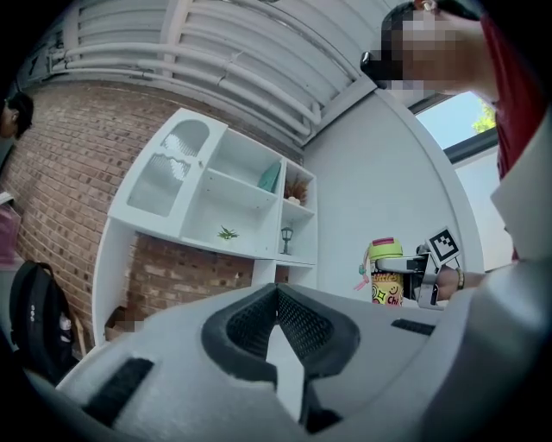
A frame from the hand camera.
From where this photo was taken, how far away is the point at (261,135), in inches? Leave out the unit. 49
From where this photo was taken, how far away is the point at (309,158), in inches? Leave out the unit. 57
From where this photo was taken, how far away is the point at (196,288), in inches? Leave out the unit. 24
From where this photo was taken, how far away is the point at (164,211), in inches? Leave out the unit. 17
From where this photo was taken, how far away is the point at (255,250), in inches? Leave out the unit. 30
From where this photo was taken, how far away is the point at (223,299), in inches? Leave out the unit. 3
